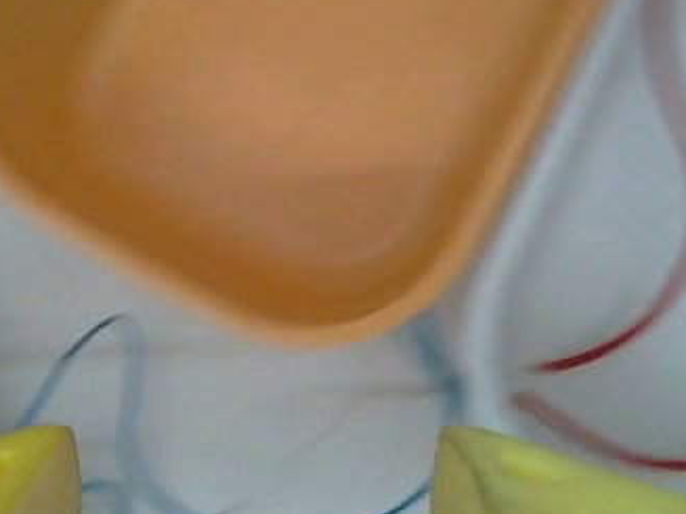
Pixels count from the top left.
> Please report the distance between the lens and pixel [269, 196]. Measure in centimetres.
28.0 cm or so.
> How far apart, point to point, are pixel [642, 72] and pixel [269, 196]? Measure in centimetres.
Around 12.5 cm.
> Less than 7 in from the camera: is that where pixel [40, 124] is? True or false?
False.
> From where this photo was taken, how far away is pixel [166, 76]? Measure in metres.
Roughly 0.285 m.
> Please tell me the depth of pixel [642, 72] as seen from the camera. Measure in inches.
The camera is 10.4 in from pixel [642, 72].
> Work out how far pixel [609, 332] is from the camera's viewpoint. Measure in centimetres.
Maybe 26.7 cm.
